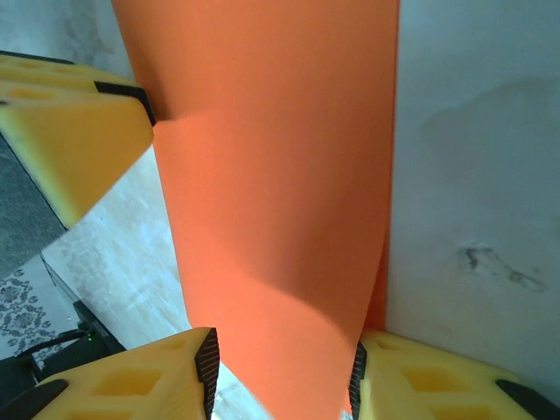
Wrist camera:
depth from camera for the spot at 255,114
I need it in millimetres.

Roughly 88 mm.

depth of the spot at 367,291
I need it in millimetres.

Roughly 84 mm.

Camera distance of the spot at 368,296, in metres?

Roughly 0.085 m.

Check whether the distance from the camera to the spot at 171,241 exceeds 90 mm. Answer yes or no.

Yes.

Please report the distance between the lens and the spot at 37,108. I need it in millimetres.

Roughly 81 mm.

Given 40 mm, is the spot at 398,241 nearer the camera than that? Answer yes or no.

No.

